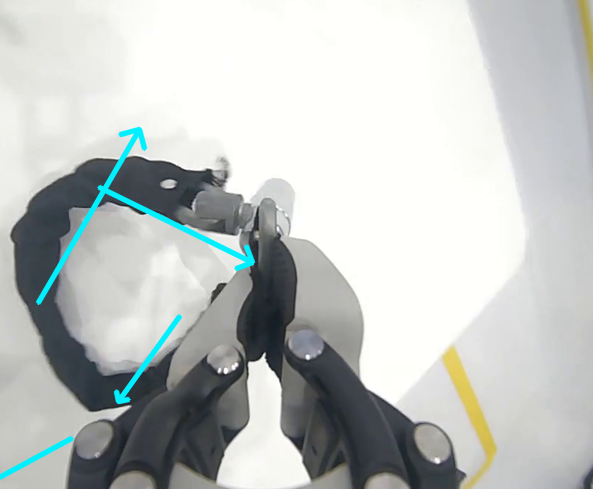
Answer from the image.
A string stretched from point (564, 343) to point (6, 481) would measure 112 inches.
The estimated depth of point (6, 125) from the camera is 7 inches.
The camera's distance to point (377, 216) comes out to 13 inches.
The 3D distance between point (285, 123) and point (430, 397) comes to 71 inches.
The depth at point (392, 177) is 13 inches.
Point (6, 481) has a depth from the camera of 8 inches.
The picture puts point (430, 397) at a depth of 67 inches.
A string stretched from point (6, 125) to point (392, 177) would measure 11 inches.
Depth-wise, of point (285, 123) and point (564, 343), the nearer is point (285, 123).
